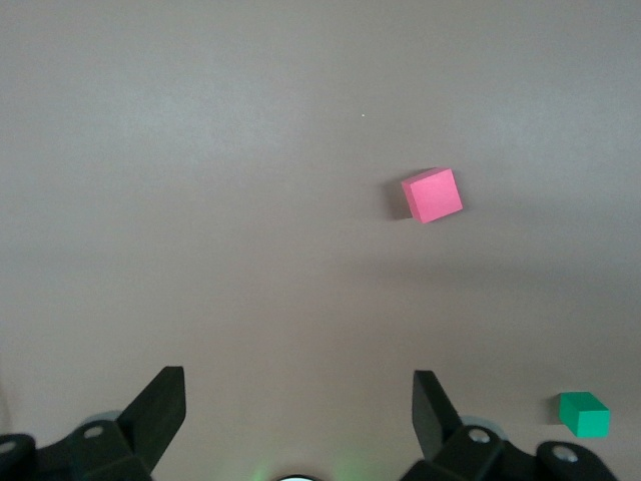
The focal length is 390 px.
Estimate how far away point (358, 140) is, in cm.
57.3
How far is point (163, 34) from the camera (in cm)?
54.2
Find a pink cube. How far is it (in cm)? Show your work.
Pixel: (433, 195)
Opposite edges: (425, 172), (440, 217)
Apparent size = √((440 − 425)² + (217 − 172)²) = 47 px
Physical size ≈ 6.5 cm
Distance = focal length × physical size / apparent size = 390 × 6.5 / 47 = 53.9 cm
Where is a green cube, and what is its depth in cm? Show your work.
Pixel: (584, 413)
Opposite edges: (584, 392), (584, 437)
Apparent size = 437 − 392 = 45 px
Physical size ≈ 7.1 cm
Distance = focal length × physical size / apparent size = 390 × 7.1 / 45 = 61.5 cm
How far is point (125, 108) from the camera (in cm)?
56.5
